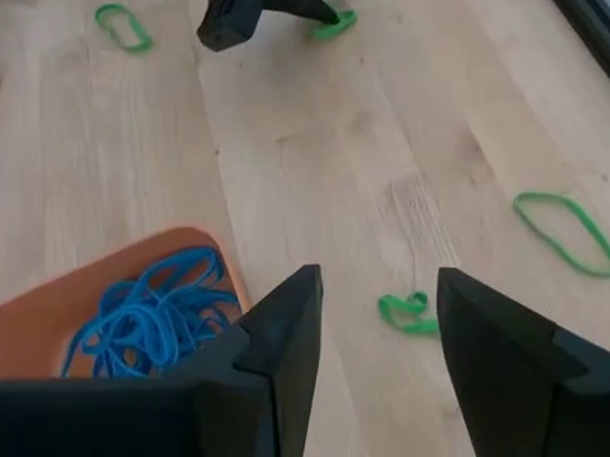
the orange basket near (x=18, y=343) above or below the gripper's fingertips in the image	below
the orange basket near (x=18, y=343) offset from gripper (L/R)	left: 20.6 centimeters
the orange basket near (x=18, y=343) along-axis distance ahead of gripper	12.9 centimeters
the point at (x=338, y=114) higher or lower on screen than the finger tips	higher
